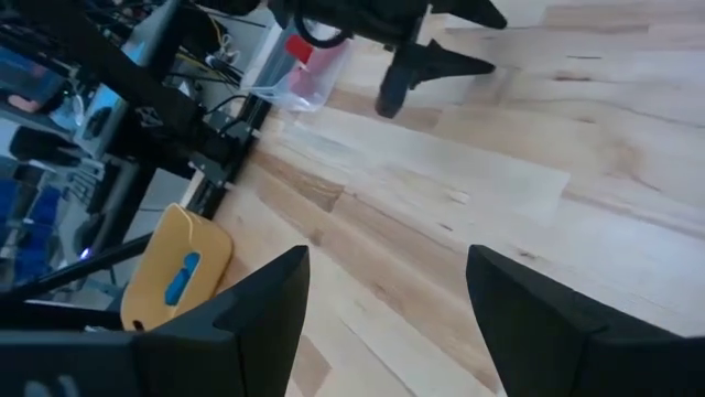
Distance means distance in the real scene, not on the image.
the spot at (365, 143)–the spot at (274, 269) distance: 14.9 in
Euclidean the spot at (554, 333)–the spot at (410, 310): 10.9 in
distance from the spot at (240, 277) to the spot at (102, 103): 33.2 in
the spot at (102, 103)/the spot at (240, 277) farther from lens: the spot at (102, 103)
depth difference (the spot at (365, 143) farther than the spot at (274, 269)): 14.4 in
